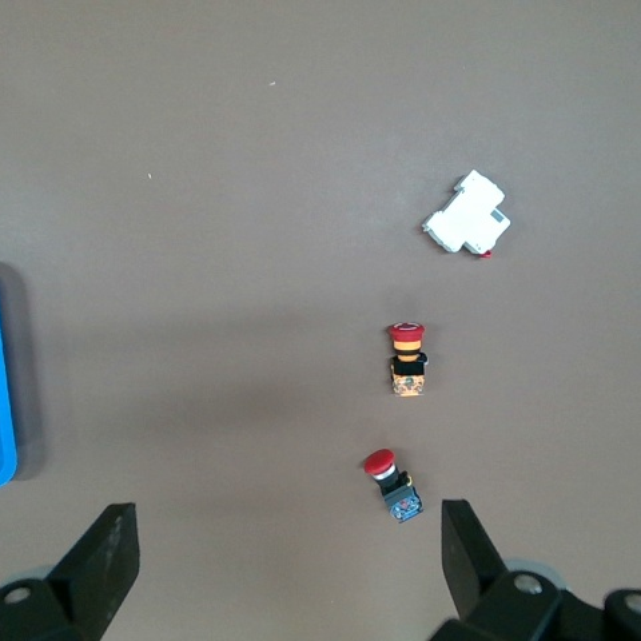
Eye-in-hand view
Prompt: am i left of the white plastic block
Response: Yes.

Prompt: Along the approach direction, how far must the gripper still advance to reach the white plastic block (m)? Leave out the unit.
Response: 0.385

